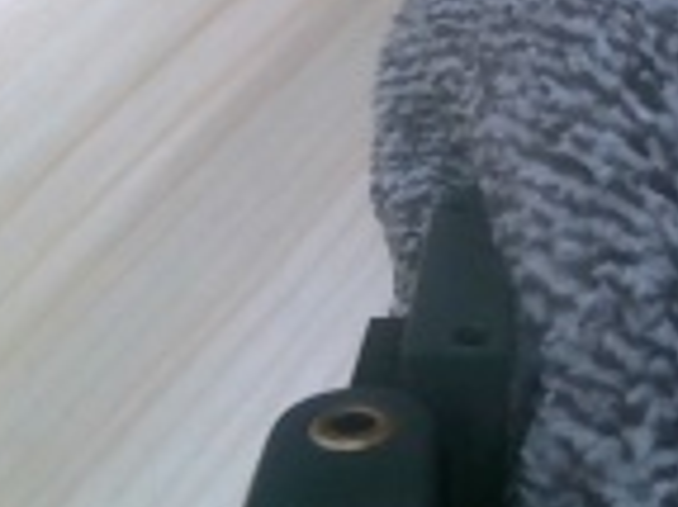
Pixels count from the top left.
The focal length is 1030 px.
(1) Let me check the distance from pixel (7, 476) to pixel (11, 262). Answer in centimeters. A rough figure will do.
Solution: 4
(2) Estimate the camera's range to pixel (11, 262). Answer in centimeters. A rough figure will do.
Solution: 22
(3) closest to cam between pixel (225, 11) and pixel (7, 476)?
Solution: pixel (7, 476)
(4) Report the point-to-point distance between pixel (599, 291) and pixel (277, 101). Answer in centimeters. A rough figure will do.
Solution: 16
